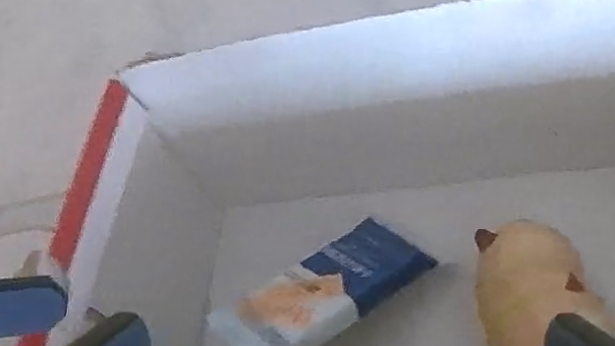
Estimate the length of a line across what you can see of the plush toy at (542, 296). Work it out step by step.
Actual size ≈ 4.4 cm
Edges: (485, 334), (583, 270)
Apparent size = √((583 - 485)² + (334 - 270)²) = 117 px
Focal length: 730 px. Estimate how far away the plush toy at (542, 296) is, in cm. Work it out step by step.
Distance from the camera = focal length × actual size / apparent size = 730 × 4.4 / 117 = 27.5 cm
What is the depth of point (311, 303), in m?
0.288
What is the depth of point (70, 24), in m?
0.569
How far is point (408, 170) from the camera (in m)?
0.343
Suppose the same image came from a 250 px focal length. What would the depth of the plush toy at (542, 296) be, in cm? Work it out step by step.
Distance from the camera = focal length × actual size / apparent size = 250 × 4.4 / 117 = 9.4 cm
